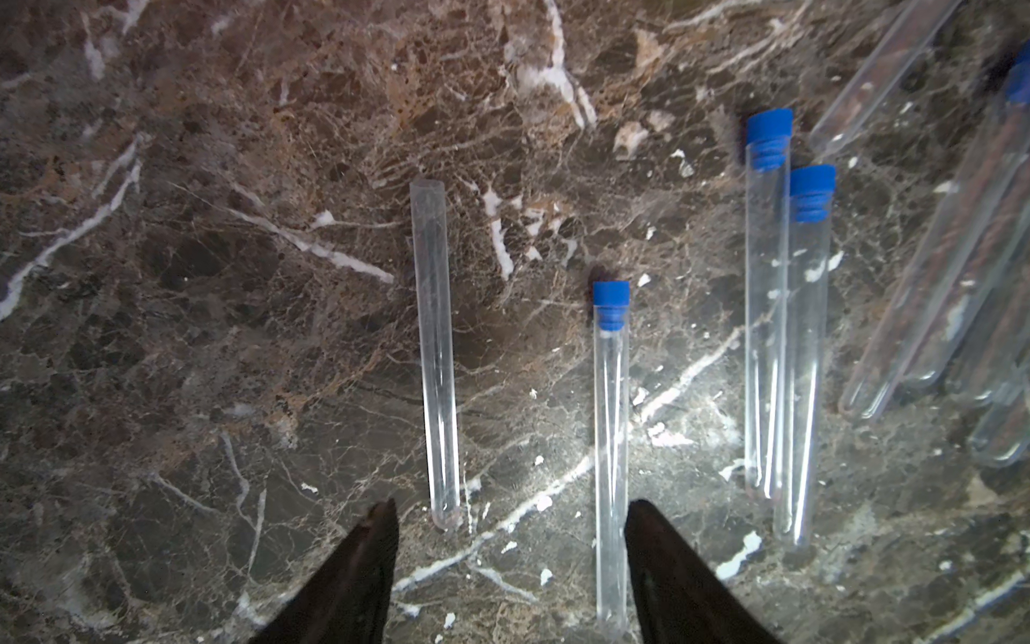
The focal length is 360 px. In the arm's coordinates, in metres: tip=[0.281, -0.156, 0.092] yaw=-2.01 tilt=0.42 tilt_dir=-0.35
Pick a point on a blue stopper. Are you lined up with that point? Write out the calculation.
Blue stopper: at (612, 304)
Where the gripper would land: (513, 415)
Error right in the picture: about 0.042 m
Error up in the picture: about 0.051 m
Picture right, in the arm's axes = (cos(yaw), sin(yaw)) = (cos(-2.01), sin(-2.01)) = (-0.425, -0.905)
Picture up, in the arm's axes = (-sin(yaw), cos(yaw)) = (0.905, -0.425)
Move = error right * picture right + error up * picture up = 0.042 * (-0.425, -0.905) + 0.051 * (0.905, -0.425) = (0.028, -0.060) m
Goal = tip + move = (0.281, -0.156) + (0.028, -0.060) = (0.309, -0.216) m
Length of the move = sqrt(0.028^2 + (-0.060)^2) = 0.066 m
Lined up (within 0.02 m)? 0.066 >= 0.02, so no
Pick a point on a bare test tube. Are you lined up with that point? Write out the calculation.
Bare test tube: at (438, 357)
Where the gripper would land: (513, 415)
Error right in the picture: about -0.036 m
Error up in the picture: about 0.027 m
Picture right, in the arm's axes = (cos(yaw), sin(yaw)) = (cos(-2.01), sin(-2.01)) = (-0.425, -0.905)
Picture up, in the arm's axes = (-sin(yaw), cos(yaw)) = (0.905, -0.425)
Move = error right * picture right + error up * picture up = -0.036 * (-0.425, -0.905) + 0.027 * (0.905, -0.425) = (0.040, 0.021) m
Goal = tip + move = (0.281, -0.156) + (0.040, 0.021) = (0.321, -0.135) m
Length of the move = sqrt(0.040^2 + 0.021^2) = 0.045 m
Lined up (within 0.02 m)? 0.045 >= 0.02, so no
